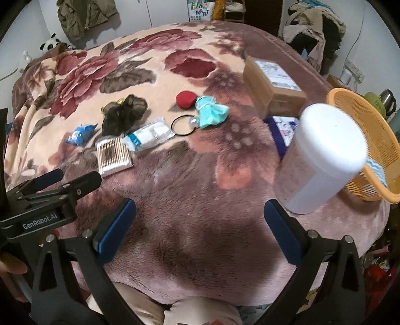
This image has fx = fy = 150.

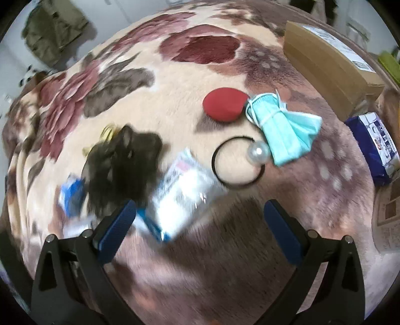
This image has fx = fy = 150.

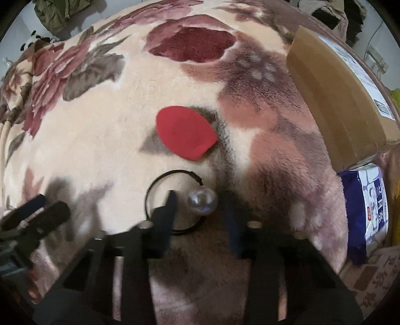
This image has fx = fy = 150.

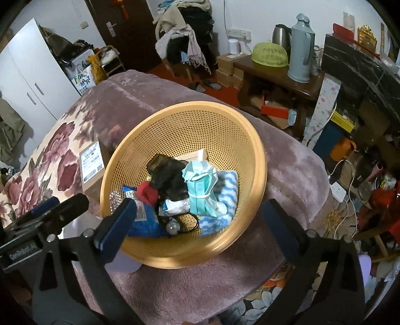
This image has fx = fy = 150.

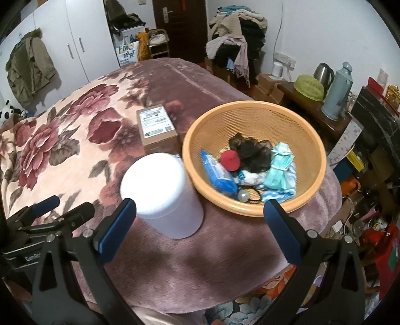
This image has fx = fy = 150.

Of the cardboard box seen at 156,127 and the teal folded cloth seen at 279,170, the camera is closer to the teal folded cloth.
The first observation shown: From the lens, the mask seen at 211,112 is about 0.270 metres away.
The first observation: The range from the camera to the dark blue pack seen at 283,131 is 0.256 metres.
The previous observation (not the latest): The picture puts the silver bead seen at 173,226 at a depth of 0.232 metres.
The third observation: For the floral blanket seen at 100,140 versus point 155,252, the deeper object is the floral blanket seen at 100,140.
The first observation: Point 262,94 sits 0.281 metres from the camera.
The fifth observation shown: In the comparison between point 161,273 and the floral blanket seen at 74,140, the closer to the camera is point 161,273.
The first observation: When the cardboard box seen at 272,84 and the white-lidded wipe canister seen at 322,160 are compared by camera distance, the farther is the cardboard box.
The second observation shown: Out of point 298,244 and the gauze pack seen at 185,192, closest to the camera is point 298,244.
